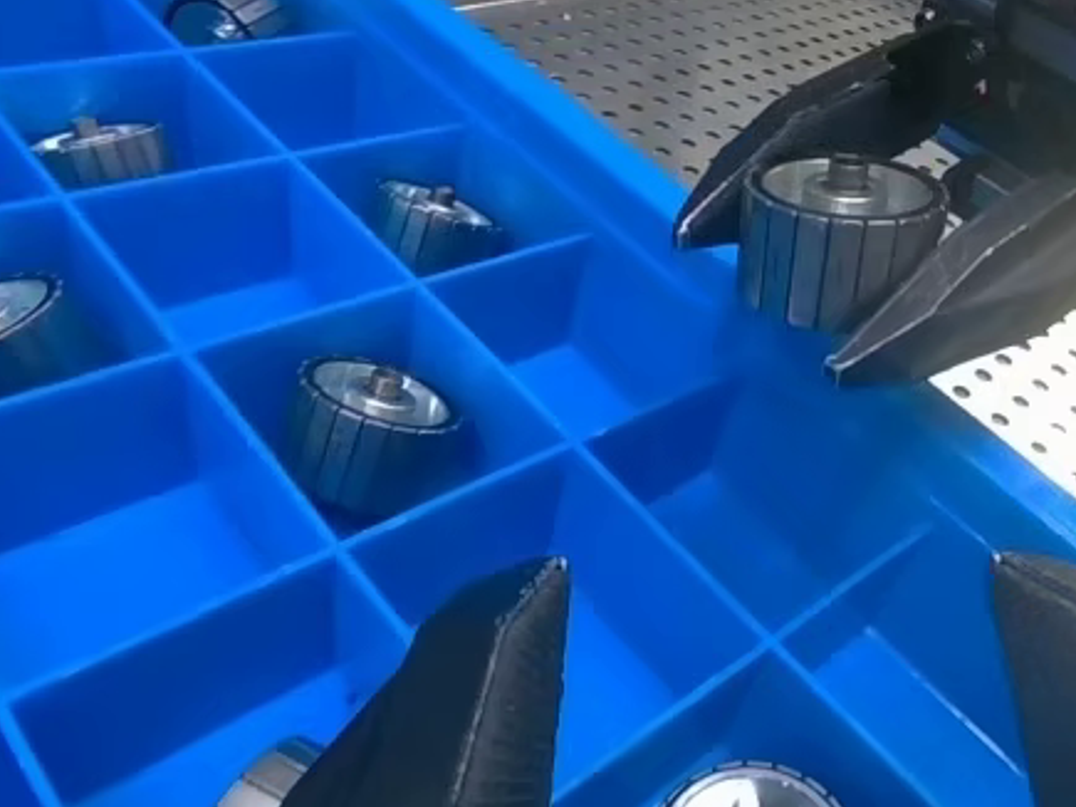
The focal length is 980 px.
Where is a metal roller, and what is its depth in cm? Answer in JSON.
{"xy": [839, 228], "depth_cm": 17.5}
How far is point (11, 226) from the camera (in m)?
0.212
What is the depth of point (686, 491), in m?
0.245
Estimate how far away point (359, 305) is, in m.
0.220
